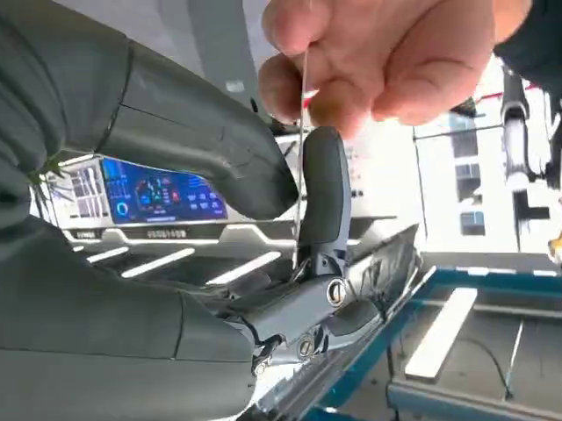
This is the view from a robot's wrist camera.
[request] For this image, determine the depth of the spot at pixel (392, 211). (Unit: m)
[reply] 4.630m from the camera.
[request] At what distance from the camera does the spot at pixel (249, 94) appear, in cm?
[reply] Close to 121.0cm.
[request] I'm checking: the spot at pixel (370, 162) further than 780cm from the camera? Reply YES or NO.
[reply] NO
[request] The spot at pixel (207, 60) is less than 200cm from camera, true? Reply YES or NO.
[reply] YES
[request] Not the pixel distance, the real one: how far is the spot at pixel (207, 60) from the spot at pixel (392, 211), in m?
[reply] Around 3.876m, point to point.
